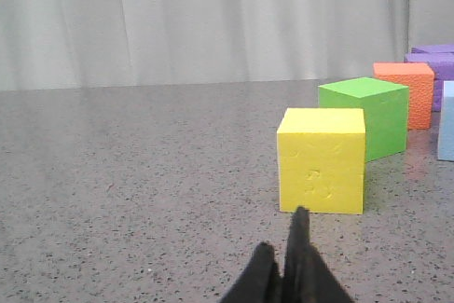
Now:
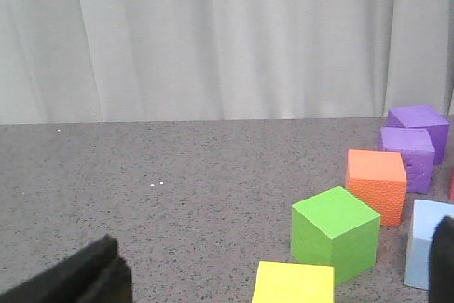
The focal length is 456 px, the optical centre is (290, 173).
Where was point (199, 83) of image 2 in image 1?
[225, 43]
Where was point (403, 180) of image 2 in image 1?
[430, 73]
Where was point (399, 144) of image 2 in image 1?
[424, 59]
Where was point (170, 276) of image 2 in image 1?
[197, 160]
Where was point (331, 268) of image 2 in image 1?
[361, 110]
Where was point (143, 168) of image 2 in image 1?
[171, 107]
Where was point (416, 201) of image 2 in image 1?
[445, 82]
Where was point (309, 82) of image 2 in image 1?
[331, 40]
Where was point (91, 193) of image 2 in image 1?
[121, 120]
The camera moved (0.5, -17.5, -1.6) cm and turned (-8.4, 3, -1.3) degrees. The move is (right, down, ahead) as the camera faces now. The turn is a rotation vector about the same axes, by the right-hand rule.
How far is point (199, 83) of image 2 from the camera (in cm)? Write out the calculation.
Same point in image 1: (225, 43)
Lens distortion: small
Without the rotation = (225, 43) rotated by (8.4, -3, 1.3) degrees = (200, -36)
Disparity in y = -36 - 83 = -119 px
Pixels from centre = -36 - 173 = -209 px
Depth = (focal length * move down - pixels from centre * move ahead) / disparity = (456 * (-17.5) - (-209) * (-1.6)) / (-119) = (-7980 - 334.4) / (-119) = -8314.4 / (-119) = 69.9 cm
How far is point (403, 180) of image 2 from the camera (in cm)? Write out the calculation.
Same point in image 1: (430, 73)
Lens distortion: small
Without the rotation = (430, 73) rotated by (8.4, -3, 1.3) degrees = (413, 5)
Disparity in y = 5 - 180 = -175 px
Pixels from centre = 5 - 173 = -168 px
Depth = (focal length * move down - pixels from centre * move ahead) / disparity = (456 * (-17.5) - (-168) * (-1.6)) / (-175) = (-7980 - 268.8) / (-175) = -8248.8 / (-175) = 47.1 cm
